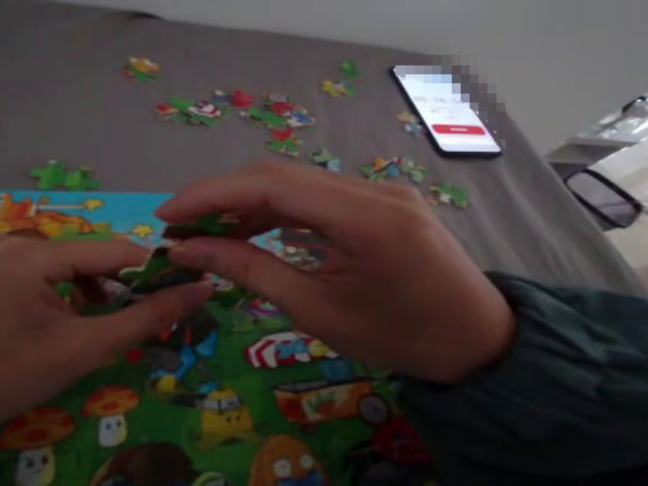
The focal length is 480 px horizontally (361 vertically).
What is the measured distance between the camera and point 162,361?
0.829 ft

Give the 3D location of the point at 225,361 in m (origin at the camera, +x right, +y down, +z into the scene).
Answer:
(-0.054, 0.083, 0.269)

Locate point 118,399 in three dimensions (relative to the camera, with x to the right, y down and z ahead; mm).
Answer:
(-98, 98, 234)

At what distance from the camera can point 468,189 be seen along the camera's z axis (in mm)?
450

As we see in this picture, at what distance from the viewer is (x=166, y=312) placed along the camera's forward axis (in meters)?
0.191

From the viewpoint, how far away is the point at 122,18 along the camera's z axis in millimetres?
383

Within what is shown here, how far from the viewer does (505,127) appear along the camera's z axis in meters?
0.531

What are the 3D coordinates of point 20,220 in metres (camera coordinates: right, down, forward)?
(-0.175, -0.016, 0.256)

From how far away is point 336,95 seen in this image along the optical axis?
0.447 metres

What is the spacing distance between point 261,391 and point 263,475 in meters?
0.045

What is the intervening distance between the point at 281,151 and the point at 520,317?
0.260 meters

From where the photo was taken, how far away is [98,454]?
8.67 inches

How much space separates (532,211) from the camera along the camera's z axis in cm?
47.1

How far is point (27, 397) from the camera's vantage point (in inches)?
6.29
